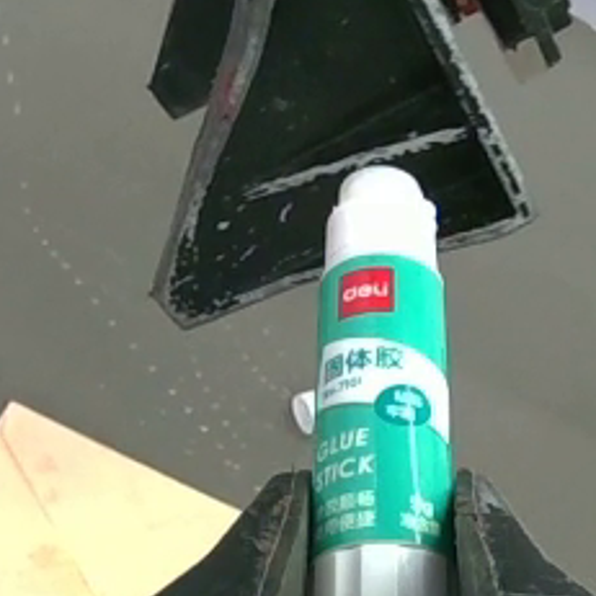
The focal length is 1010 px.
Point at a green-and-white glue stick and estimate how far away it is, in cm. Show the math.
Location: (383, 473)
Edge pixels: (316, 428), (450, 428)
Size in pixels = 450 - 316 = 134 px
True size: about 1.9 cm
Depth = focal length * true size / size in pixels = 1010 * 1.9 / 134 = 14.3 cm
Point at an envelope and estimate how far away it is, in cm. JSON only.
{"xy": [58, 530], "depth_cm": 43.1}
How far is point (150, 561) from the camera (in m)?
0.437
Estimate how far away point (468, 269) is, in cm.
58.1
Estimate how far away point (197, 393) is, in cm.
48.6
